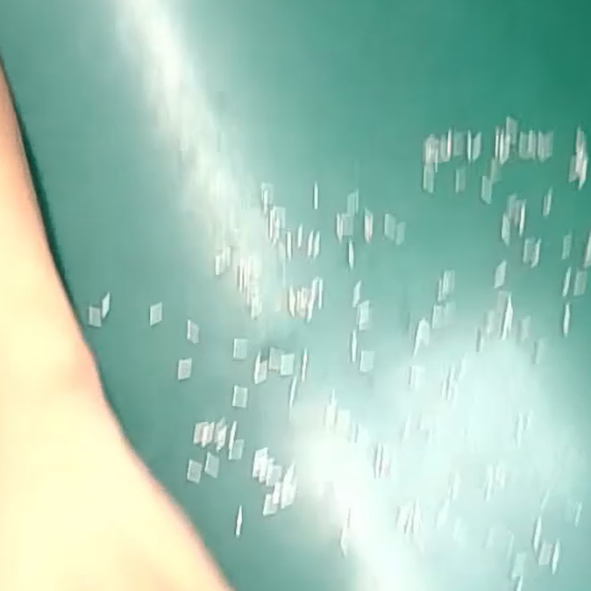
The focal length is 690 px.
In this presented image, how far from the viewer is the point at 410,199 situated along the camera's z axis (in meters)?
0.24

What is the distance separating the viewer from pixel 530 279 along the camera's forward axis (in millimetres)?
230

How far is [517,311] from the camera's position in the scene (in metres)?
0.23

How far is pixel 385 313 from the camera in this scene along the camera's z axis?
0.745 ft

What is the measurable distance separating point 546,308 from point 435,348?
0.132 feet

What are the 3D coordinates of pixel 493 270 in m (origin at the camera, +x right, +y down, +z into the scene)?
(0.067, -0.008, 0.231)

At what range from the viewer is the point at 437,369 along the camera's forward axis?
0.22m

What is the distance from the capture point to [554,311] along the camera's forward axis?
0.742 feet

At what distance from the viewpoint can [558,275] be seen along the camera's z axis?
0.756ft

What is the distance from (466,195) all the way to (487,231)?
0.052 ft

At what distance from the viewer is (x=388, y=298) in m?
0.23

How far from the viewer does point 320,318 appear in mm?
229

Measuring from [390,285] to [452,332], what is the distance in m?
0.03

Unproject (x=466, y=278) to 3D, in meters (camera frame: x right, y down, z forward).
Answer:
(0.058, -0.005, 0.230)

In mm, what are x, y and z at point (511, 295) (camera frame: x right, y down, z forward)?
(72, 0, 228)
